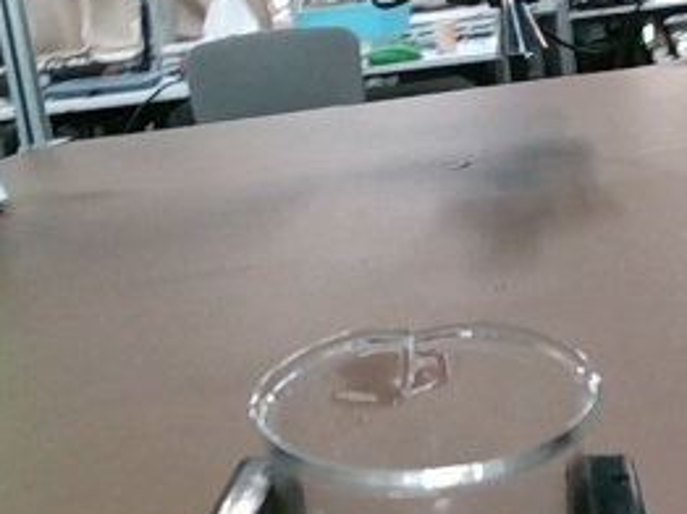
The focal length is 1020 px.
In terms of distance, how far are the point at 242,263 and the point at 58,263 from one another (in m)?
0.182

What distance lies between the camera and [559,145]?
1.054 meters

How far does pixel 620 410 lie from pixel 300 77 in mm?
2211

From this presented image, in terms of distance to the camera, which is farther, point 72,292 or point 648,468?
point 72,292

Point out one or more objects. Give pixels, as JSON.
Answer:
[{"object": "beaker", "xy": [426, 510]}]

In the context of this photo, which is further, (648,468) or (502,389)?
(648,468)

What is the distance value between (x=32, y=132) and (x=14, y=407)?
1.302 metres

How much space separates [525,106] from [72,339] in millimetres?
889

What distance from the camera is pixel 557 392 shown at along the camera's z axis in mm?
155

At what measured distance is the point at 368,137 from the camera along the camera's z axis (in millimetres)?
1336

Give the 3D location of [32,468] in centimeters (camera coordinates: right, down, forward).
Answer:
(-13.4, 9.1, 48.6)

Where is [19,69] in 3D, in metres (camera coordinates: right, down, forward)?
(-0.531, -0.315, 1.755)

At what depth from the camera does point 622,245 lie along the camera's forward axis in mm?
661

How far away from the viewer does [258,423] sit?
152 millimetres

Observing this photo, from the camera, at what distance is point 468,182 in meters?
0.942

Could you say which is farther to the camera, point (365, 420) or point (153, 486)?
point (153, 486)

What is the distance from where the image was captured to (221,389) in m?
0.537

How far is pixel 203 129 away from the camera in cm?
168.4
